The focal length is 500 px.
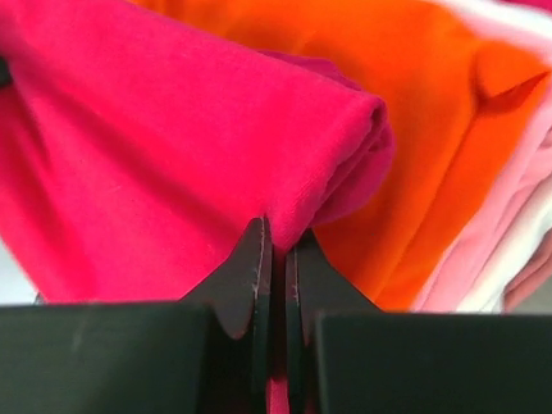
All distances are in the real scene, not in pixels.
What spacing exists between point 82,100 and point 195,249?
0.076 m

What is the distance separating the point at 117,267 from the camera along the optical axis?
0.660 ft

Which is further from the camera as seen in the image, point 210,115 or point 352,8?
point 352,8

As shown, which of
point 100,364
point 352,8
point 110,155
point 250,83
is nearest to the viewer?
point 100,364

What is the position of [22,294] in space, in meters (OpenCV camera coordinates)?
(-0.284, 0.097, 0.575)

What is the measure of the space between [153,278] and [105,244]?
0.031 meters

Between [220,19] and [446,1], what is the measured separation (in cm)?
11.3

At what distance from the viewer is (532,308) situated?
9.91 inches

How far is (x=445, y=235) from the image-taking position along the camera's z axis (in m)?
0.185

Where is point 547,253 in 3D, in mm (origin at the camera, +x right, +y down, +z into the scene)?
(123, 21, 225)

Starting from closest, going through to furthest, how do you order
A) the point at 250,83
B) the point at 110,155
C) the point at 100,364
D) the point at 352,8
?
the point at 100,364 → the point at 250,83 → the point at 110,155 → the point at 352,8

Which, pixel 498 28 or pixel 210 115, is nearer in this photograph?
pixel 210 115

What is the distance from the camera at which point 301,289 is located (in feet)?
0.302

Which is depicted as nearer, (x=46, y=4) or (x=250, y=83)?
(x=250, y=83)

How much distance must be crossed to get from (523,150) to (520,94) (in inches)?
0.80

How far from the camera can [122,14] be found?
0.584 feet

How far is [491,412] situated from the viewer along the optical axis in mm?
31

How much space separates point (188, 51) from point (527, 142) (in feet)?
0.405

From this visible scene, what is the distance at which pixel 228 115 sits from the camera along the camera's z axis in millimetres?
152

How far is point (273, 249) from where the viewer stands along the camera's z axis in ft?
0.422

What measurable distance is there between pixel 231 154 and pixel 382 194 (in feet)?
0.215

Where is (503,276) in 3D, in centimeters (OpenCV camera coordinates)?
(9.2, 2.8, 20.0)

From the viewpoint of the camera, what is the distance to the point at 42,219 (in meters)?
0.220
